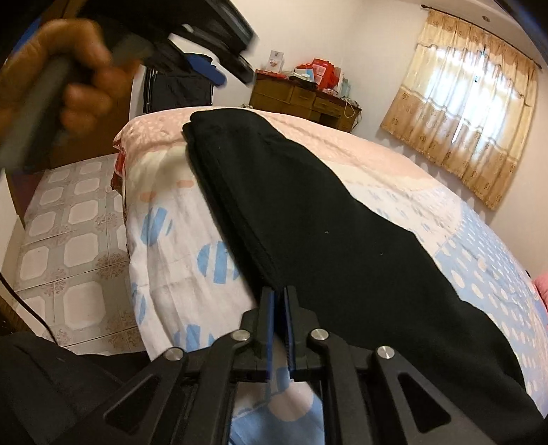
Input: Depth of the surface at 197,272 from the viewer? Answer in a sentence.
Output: Its depth is about 10.6 cm.
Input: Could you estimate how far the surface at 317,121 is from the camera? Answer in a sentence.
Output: It's about 209.9 cm away.
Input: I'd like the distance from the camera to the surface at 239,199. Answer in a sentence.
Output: I'd say 13.9 cm.
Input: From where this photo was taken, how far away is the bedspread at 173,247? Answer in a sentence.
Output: The bedspread at 173,247 sits about 11.2 cm away.
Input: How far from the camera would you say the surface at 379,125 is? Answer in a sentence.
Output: It's 205.1 cm away.
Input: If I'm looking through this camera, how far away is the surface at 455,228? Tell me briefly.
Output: About 35.3 cm from the camera.
